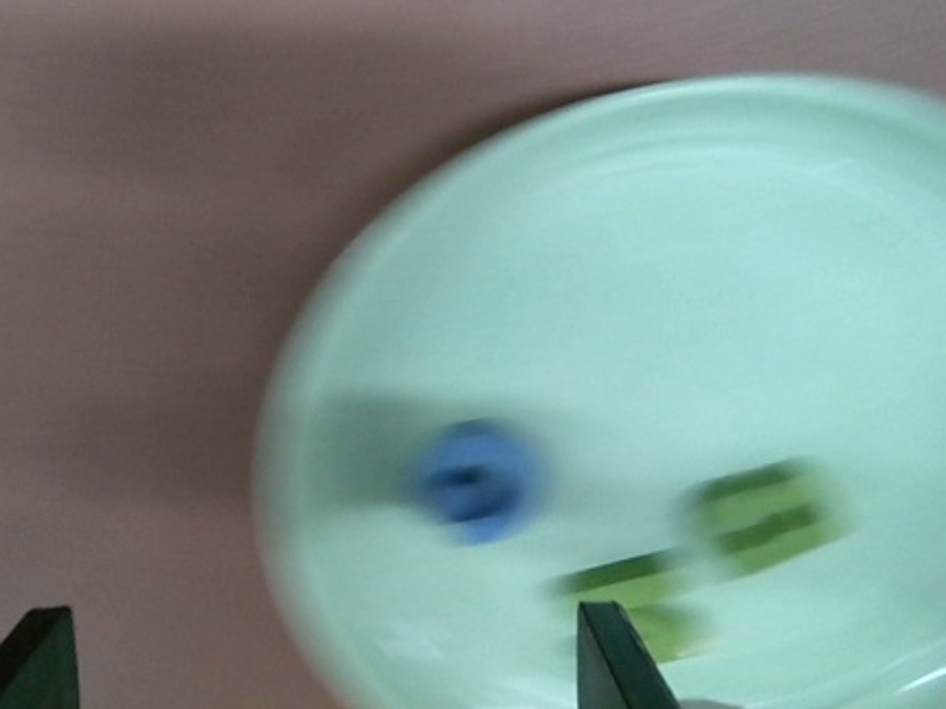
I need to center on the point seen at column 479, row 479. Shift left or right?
right
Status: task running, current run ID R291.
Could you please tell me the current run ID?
The current run ID is R291.
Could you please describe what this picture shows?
A blurry close-up shows a pale green plate on a brownish surface, holding a small blue round object and two green blocky objects, with dark gripper tips at the bottom edge.
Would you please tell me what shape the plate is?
Round, with a raised rim.
